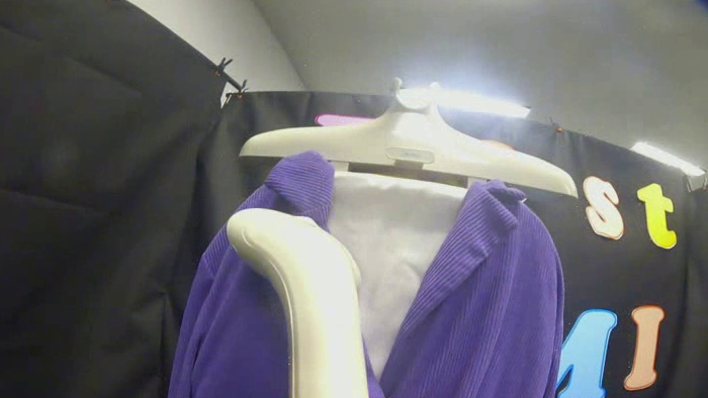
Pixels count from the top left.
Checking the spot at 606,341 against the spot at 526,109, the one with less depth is the spot at 606,341.
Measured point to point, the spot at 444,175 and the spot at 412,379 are 22.9 centimeters apart.
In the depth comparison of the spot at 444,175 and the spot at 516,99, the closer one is the spot at 444,175.
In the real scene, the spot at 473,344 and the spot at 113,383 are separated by 81.0 centimeters, point to point.
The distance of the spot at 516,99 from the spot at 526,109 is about 17.8 centimeters.
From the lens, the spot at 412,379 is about 22.4 centimeters away.
